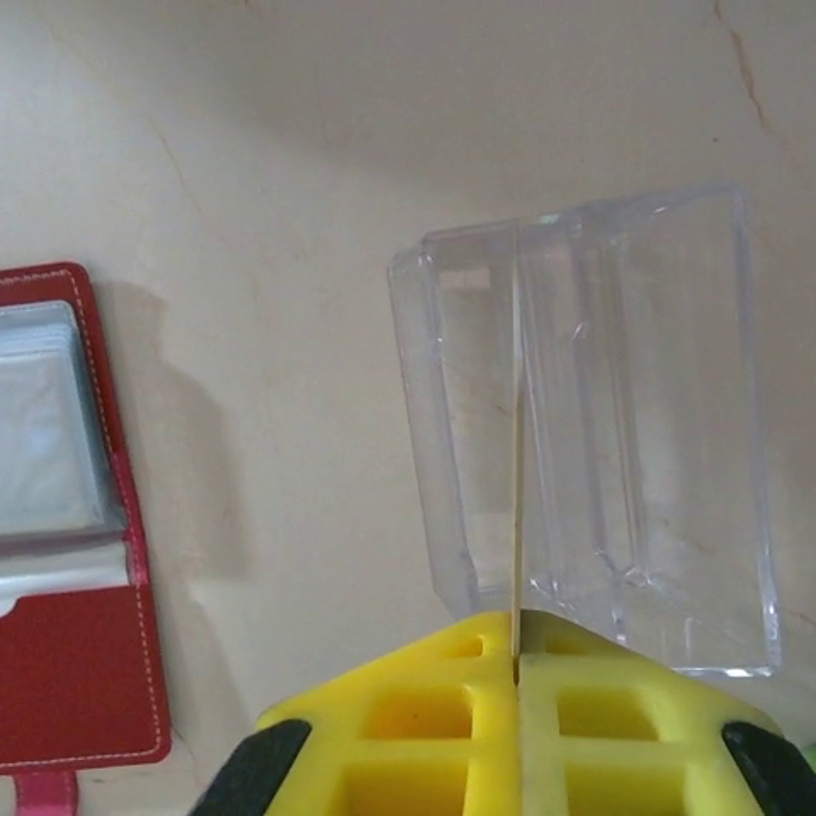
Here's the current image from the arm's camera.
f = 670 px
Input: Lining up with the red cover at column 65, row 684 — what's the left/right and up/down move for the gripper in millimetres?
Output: Left: 142 mm, down: 100 mm
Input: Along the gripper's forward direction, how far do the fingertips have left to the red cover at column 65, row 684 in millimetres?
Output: 78 mm
